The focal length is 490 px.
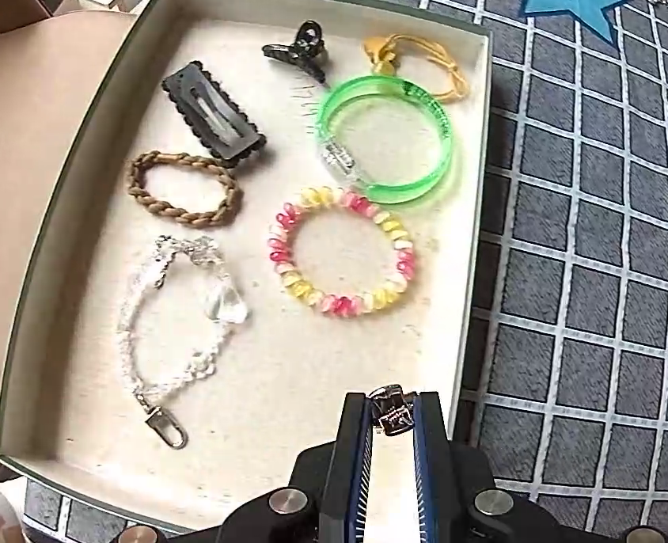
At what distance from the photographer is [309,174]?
27.3cm

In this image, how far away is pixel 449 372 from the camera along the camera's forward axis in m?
0.242

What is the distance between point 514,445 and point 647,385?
10.2 cm

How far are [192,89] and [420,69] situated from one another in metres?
0.147

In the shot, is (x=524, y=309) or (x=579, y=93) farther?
(x=579, y=93)

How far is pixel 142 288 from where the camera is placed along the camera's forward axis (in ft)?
0.820

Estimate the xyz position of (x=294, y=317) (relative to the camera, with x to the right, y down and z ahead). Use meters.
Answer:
(-0.021, 0.024, 0.251)

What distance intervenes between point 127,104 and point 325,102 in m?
0.126

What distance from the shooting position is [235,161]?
26.7 centimetres

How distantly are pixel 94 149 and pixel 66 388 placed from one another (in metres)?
0.135

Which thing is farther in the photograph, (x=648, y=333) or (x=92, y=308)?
(x=648, y=333)

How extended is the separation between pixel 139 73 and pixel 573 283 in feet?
0.999

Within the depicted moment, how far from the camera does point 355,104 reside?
288 millimetres

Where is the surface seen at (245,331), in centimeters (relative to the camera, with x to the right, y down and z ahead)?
(-4.6, 3.0, 24.8)

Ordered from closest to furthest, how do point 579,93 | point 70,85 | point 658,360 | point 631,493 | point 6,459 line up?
point 6,459
point 631,493
point 658,360
point 579,93
point 70,85

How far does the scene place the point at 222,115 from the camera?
10.87 inches

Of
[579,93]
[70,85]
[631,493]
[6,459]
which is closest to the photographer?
[6,459]

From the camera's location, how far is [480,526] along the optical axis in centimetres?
7.2

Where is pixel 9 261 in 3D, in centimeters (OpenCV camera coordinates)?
(-29.5, -1.0, 37.1)

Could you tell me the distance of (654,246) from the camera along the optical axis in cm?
28.4

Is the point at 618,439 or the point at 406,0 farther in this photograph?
the point at 406,0

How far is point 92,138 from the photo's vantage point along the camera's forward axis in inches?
10.02

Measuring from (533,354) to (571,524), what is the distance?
10.6 centimetres
